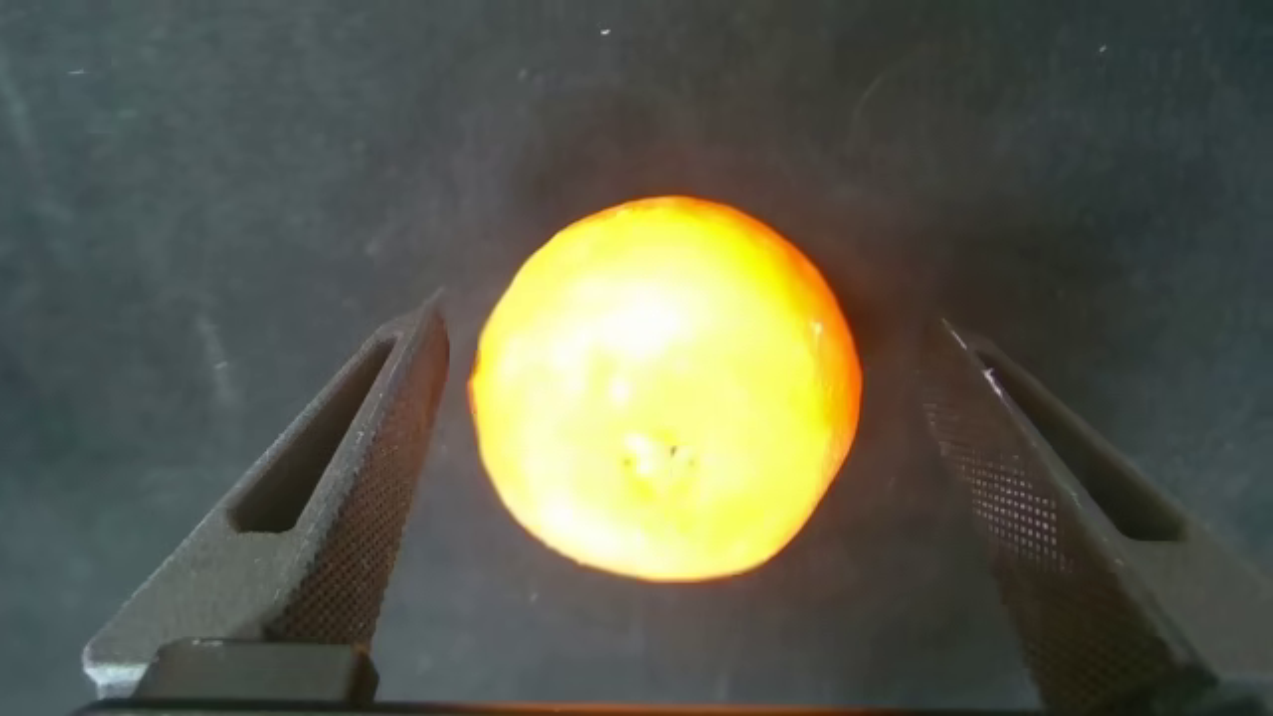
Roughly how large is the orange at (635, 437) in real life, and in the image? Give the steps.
True size ≈ 7.0 cm
Opposite edges: (563, 554), (767, 227)
Size in the image = √((767 - 563)² + (554 - 227)²) = 385 px
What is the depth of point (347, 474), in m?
0.087
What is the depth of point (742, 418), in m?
0.104
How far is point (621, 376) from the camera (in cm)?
10.2
